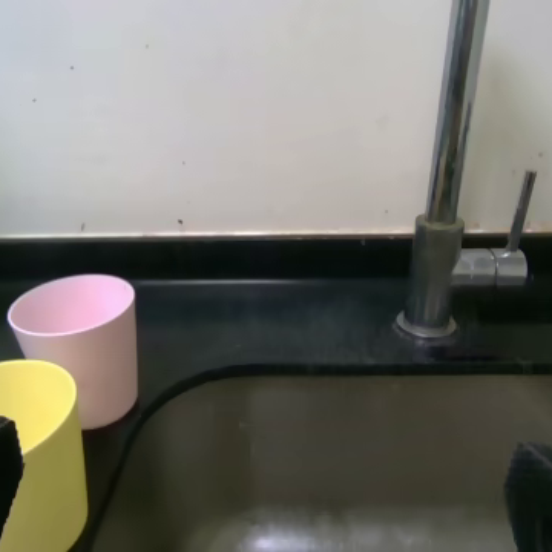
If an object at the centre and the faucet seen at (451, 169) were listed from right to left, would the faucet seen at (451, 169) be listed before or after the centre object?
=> before
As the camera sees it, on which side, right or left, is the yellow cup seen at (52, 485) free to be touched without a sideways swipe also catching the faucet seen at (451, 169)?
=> left
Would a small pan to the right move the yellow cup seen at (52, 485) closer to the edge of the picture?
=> yes
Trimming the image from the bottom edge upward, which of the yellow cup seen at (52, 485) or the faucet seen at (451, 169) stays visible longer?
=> the faucet
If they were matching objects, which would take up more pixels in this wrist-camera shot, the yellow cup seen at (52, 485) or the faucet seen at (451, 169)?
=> the yellow cup
